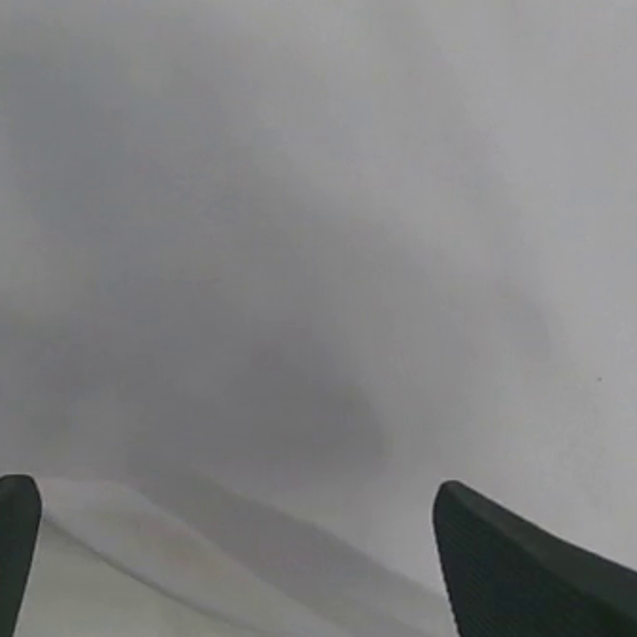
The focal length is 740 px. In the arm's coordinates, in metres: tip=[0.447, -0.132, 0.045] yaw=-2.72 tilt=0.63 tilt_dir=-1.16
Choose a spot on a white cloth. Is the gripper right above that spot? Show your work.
White cloth: pixel (248, 244)
Spot straight below the gripper: (230, 453)
Offset right in the picture ≈ 0.004 m
Offset up in the picture ≈ 0.049 m
Picture right, in the arm's axes = (cos(yaw), sin(yaw)) = (cos(-2.72), sin(-2.72)) = (-0.912, -0.409)
Picture up, in the arm's axes = (-sin(yaw), cos(yaw)) = (0.409, -0.912)
Move = offset right × picture right + offset up × picture up = 0.004 × (-0.912, -0.409) + 0.049 × (0.409, -0.912) = (0.016, -0.046) m
Target = tip + move = (0.447, -0.132) + (0.016, -0.046) = (0.463, -0.178) m
Distance to move = √(0.016² + (-0.046)²) = 0.049 m
Lined up (within 0.02 m)? 0.049 ≥ 0.02, so no
